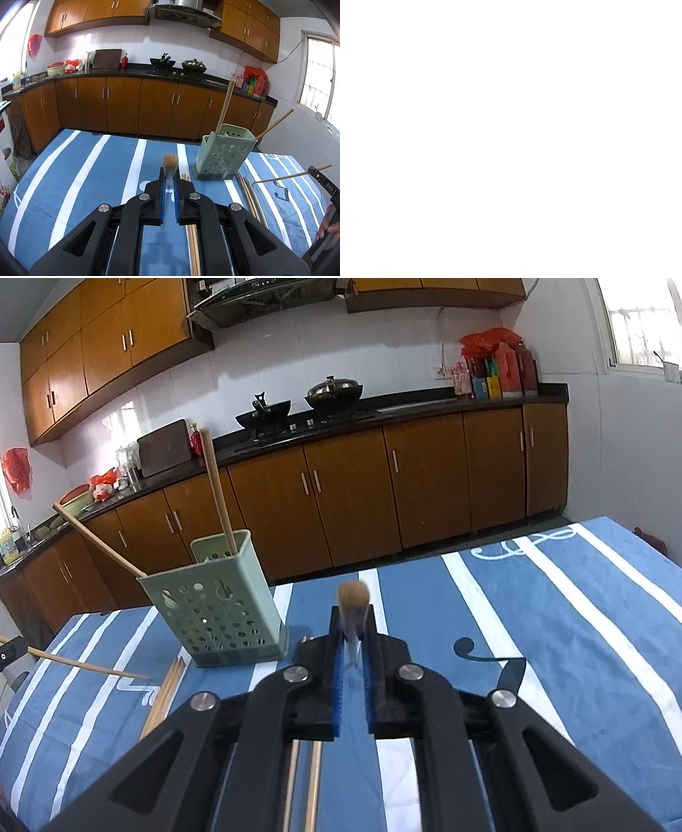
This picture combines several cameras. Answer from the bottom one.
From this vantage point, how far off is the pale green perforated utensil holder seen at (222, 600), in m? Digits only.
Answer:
0.29
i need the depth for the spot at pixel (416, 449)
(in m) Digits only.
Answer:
1.37
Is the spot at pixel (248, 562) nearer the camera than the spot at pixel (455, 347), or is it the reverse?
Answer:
spot at pixel (248, 562)
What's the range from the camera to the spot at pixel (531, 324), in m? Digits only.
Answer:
1.20
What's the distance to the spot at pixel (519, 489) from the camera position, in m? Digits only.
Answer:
1.50
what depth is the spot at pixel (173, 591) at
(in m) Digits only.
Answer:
0.28
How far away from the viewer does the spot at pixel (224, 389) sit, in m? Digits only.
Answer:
1.63
